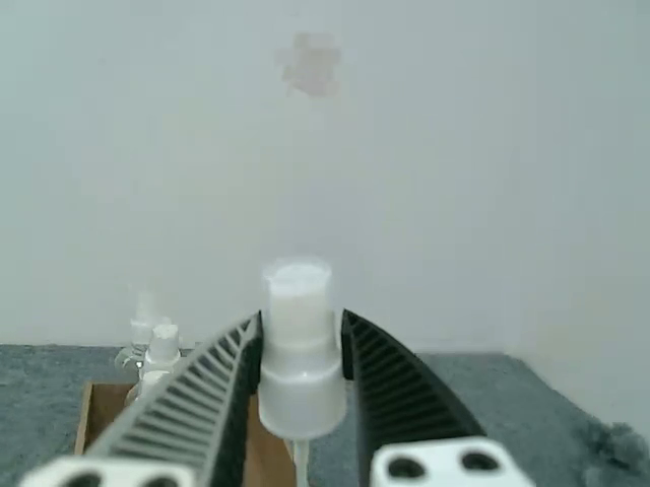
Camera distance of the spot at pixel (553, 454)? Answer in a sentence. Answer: From the lens, the spot at pixel (553, 454) is about 60.0 cm away.
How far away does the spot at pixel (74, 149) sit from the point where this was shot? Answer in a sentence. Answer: The estimated depth of the spot at pixel (74, 149) from the camera is 44.1 cm.
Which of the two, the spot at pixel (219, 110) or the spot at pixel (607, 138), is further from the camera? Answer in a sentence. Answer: Given the spot at pixel (219, 110) and the spot at pixel (607, 138), the farther one from the lens is the spot at pixel (607, 138).
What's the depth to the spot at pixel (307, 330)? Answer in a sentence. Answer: The estimated depth of the spot at pixel (307, 330) from the camera is 12.4 cm.
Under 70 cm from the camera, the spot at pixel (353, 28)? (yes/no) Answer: Yes.
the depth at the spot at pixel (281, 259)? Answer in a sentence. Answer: The distance between the lens and the spot at pixel (281, 259) is 57.4 cm.
